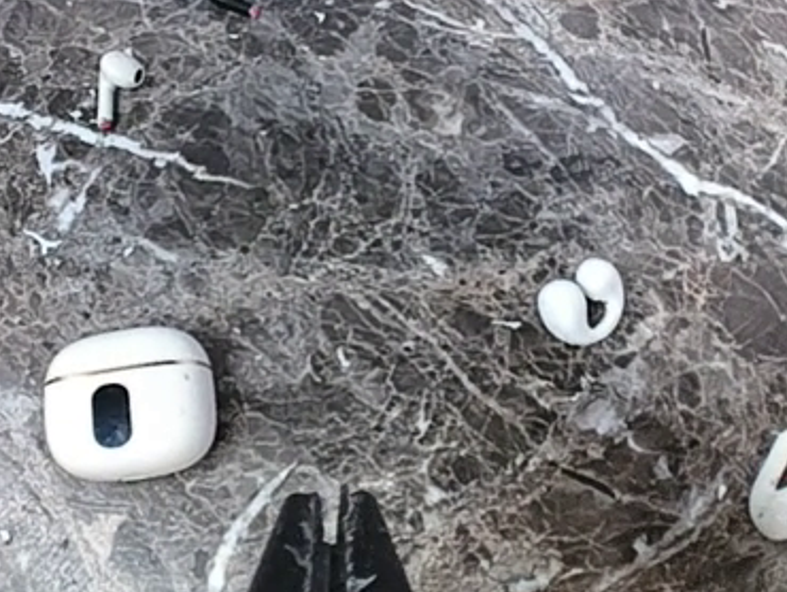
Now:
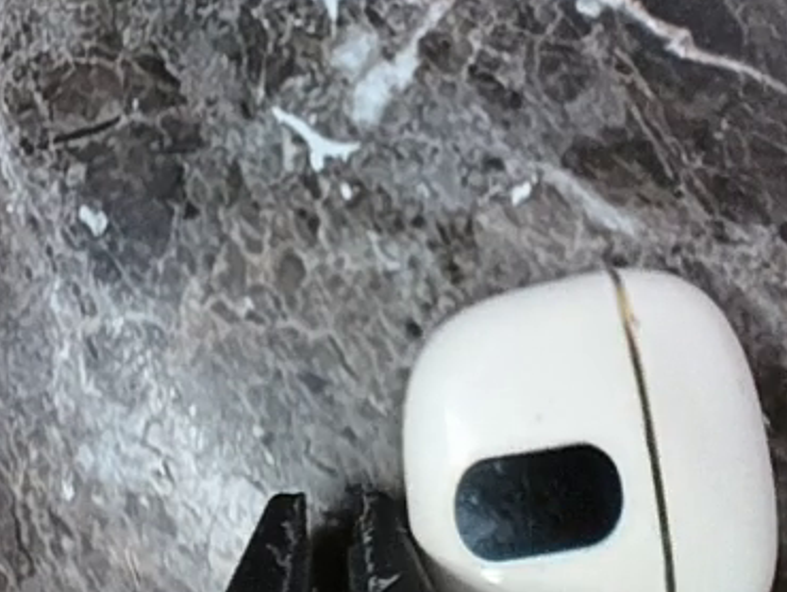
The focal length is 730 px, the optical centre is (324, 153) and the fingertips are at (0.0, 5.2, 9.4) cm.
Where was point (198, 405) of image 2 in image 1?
[0, 367]
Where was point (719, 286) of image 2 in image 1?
[212, 277]
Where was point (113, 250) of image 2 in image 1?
out of view
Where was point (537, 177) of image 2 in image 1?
[135, 243]
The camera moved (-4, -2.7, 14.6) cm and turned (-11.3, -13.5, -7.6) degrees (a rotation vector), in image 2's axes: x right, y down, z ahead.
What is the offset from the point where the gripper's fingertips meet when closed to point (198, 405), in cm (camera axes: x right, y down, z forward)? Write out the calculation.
In image 1: (0, 367)
Lens distortion: too large to triangulate
Depth by eye ~ 11.4 cm
Right of the camera ~ -2.1 cm
Down from the camera ~ 4.1 cm
Offset = (right, down, depth) - fingertips = (-2.1, 4.1, 11.4) - (0.0, 5.2, 9.4) = (-2.1, -1.1, 2.0) cm
Between the fingers? no
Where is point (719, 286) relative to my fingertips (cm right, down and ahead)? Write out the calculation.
In image 1: (212, 277)
Lens distortion: too large to triangulate
Depth by eye ~ 9.4 cm
Right of the camera ~ 5.8 cm
Down from the camera ~ 1.9 cm
Offset = (right, down, depth) - fingertips = (5.8, 1.9, 9.4) - (0.0, 5.2, 9.4) = (5.8, -3.3, 0.0) cm
Between the fingers? no
